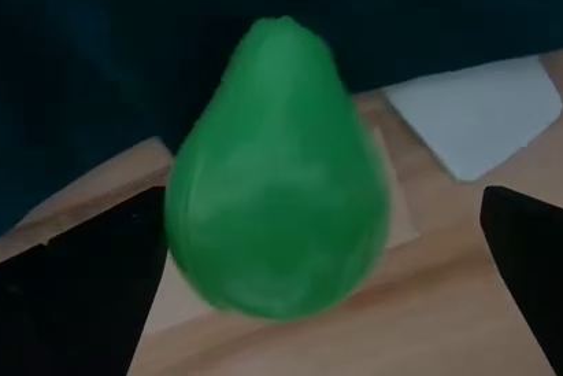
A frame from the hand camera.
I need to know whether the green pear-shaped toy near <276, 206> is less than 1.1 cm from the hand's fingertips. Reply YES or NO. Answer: NO.
